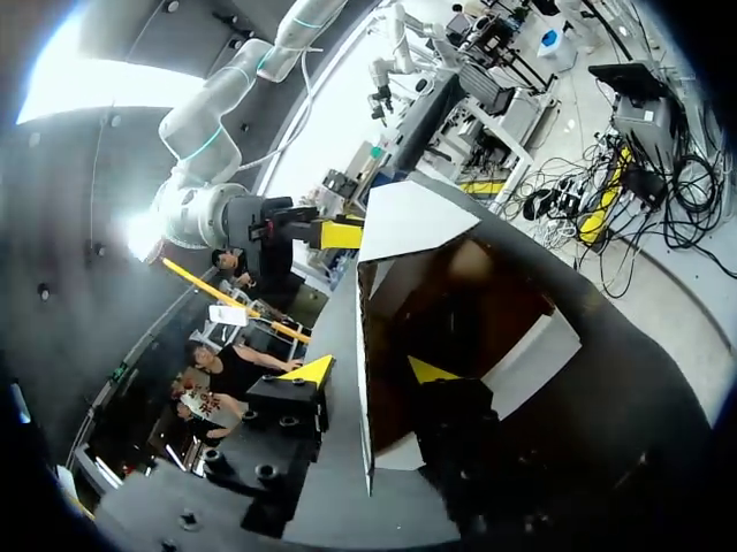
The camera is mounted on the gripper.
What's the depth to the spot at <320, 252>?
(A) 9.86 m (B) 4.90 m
B

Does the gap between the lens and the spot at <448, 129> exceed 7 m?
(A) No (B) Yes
A

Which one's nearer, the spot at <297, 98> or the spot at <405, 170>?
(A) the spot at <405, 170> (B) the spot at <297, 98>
A

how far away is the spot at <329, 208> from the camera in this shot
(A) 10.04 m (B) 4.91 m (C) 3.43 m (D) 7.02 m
B

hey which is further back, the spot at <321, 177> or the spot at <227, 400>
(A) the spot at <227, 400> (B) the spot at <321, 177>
B

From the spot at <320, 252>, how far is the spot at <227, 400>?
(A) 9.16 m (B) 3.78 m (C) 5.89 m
B

